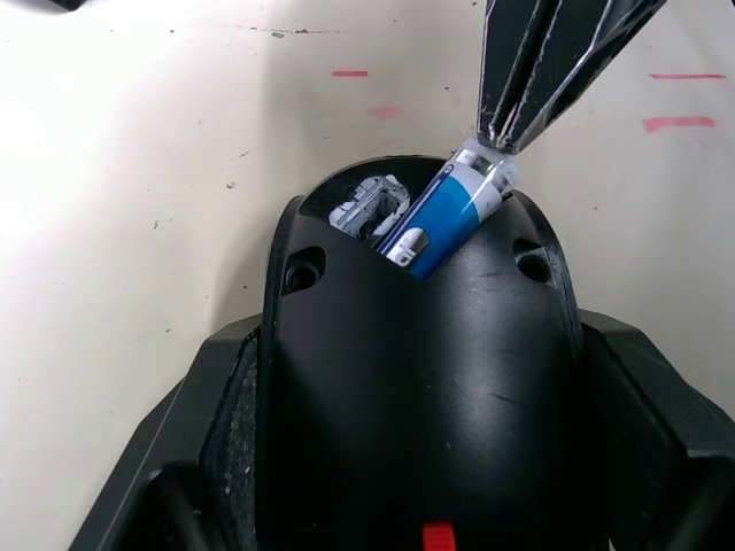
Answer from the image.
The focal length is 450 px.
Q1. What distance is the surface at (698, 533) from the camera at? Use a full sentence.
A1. The photo places the surface at (698, 533) at a depth of 59 millimeters.

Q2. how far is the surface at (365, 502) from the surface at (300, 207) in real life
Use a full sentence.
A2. The segment joining the surface at (300, 207) and the surface at (365, 502) has a length of 59 millimeters.

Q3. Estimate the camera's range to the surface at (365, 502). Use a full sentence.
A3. The distance between the lens and the surface at (365, 502) is 69 millimeters.

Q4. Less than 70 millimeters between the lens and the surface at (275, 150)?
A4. No

